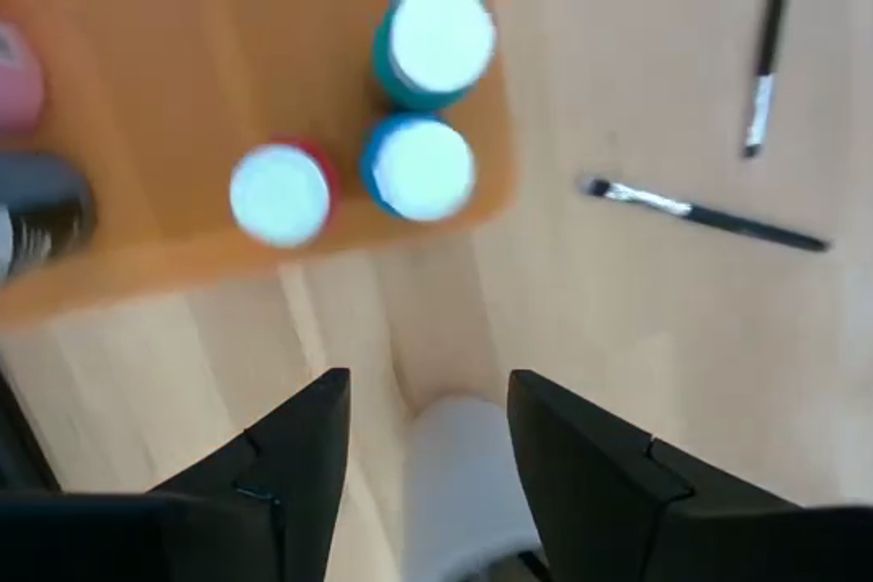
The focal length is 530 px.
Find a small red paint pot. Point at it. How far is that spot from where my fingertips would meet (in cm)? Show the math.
Where the fingertips would meet: at (428, 392), depth ≈ 11.0 cm
Small red paint pot: at (285, 179), depth ≈ 14.3 cm
Forward = object depth − fingertip depth = 14.3 − 11.0 = 3.3 cm
Right of the fingertips ≈ -3.6 cm
Down from the fingertips ≈ -5.2 cm
Total distance = √(forward² + right² + down²) = √(3.3² + (-3.6)² + (-5.2)²) = 7.1 cm
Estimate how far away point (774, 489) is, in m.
0.312
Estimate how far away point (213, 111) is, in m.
0.230
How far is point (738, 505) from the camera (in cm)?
5.7
